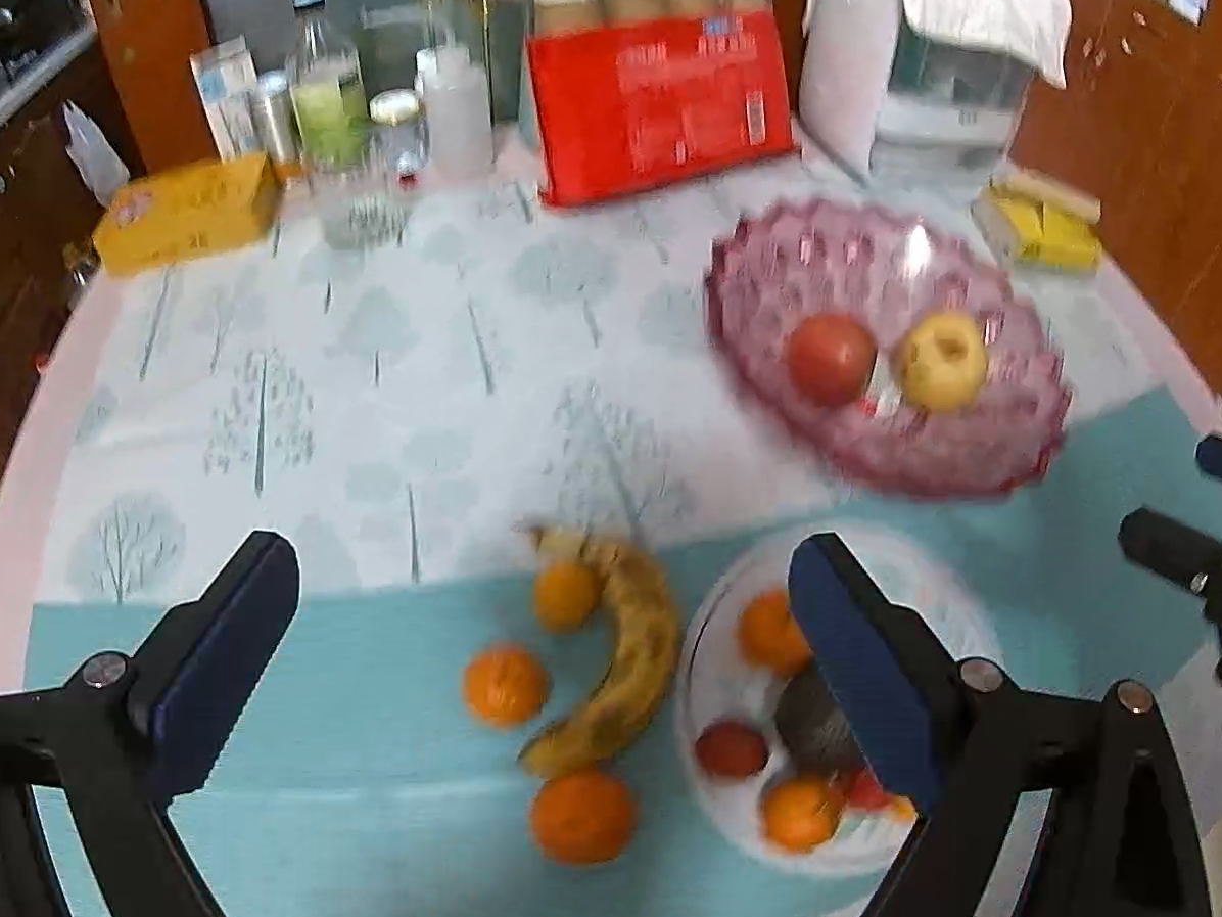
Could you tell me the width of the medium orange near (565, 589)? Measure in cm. 3.4 cm
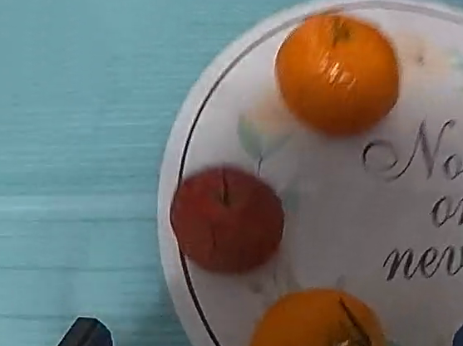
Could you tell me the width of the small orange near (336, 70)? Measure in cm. 4.3 cm
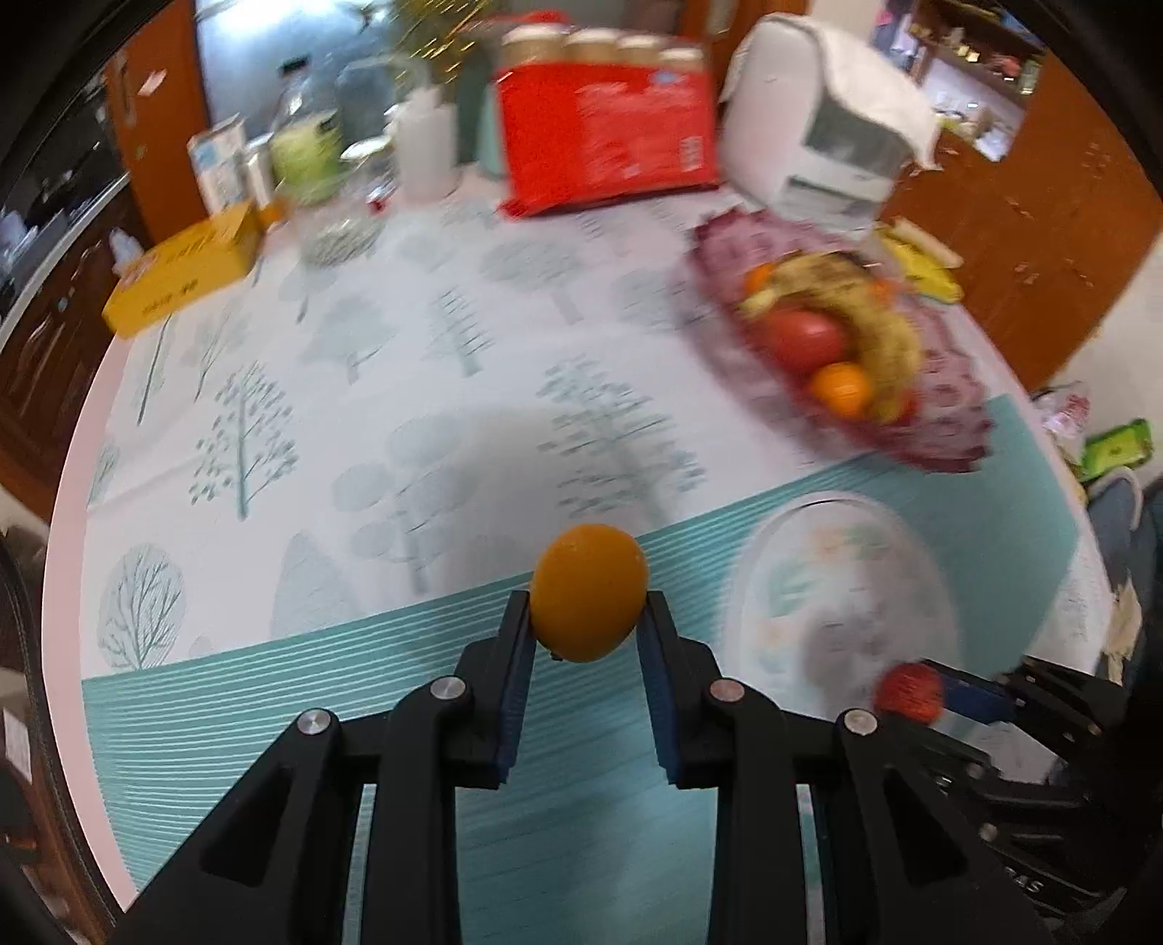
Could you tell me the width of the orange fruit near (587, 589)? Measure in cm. 2.8 cm
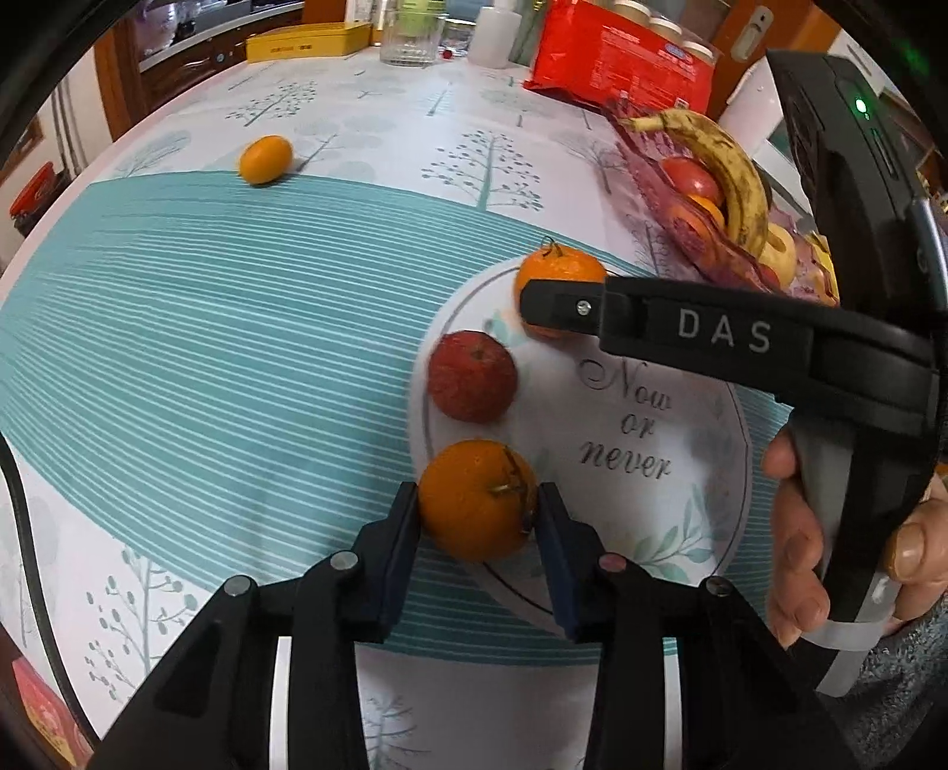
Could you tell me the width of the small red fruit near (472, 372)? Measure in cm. 3.2 cm
